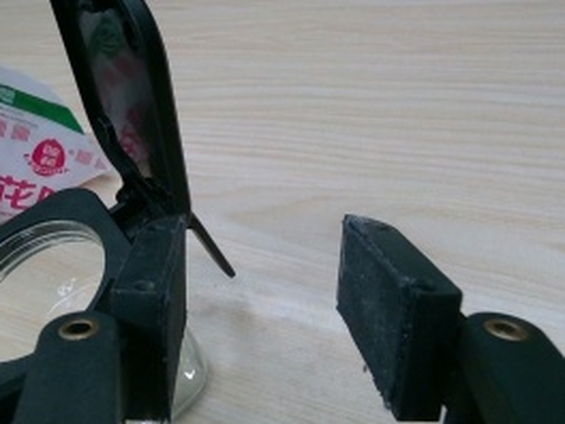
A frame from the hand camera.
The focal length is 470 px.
1. How far would I have to move to get from the surface at <452, 187> to the surface at <296, 416> in a straight line?
[a] 14.4 centimetres
[b] 27.0 centimetres
a
2. State how much farther from the camera the surface at <452, 187> is than the surface at <26, 238>.
[a] 6.3 centimetres
[b] 8.8 centimetres
[c] 4.5 centimetres
b
3. Need the farther of the surface at <328, 296> and the surface at <533, 360> from the camera.
[a] the surface at <328, 296>
[b] the surface at <533, 360>
a
4. Taking the surface at <67, 371> as the closer one, how much farther is the surface at <123, 234>?
[a] 5.3 centimetres
[b] 9.9 centimetres
b
5. How far from the camera would you say the surface at <296, 416> is?
[a] 63.4 centimetres
[b] 10.3 centimetres
[c] 34.6 centimetres
[d] 18.9 centimetres
d
